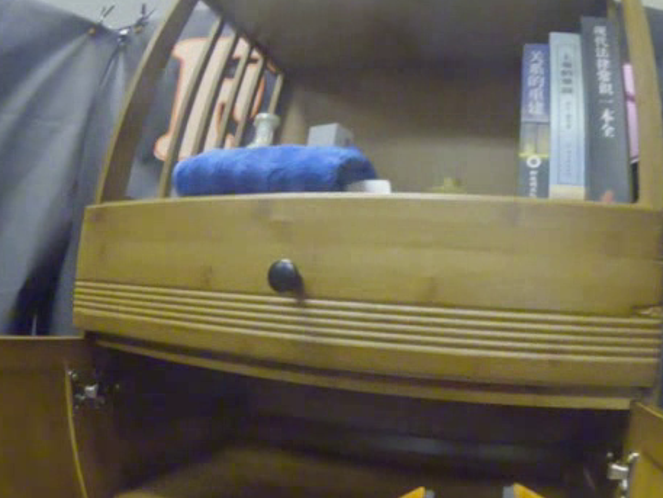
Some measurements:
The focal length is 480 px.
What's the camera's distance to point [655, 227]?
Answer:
24.3 centimeters
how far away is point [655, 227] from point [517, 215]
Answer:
9.4 centimeters
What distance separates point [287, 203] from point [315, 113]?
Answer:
48.9 centimeters
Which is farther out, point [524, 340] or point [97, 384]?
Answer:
point [97, 384]
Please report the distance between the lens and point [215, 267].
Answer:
37.7 centimeters
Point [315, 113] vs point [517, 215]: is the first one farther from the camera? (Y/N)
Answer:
Y
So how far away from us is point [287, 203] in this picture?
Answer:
35.8 centimeters
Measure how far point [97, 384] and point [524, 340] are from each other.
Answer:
45.6 centimeters
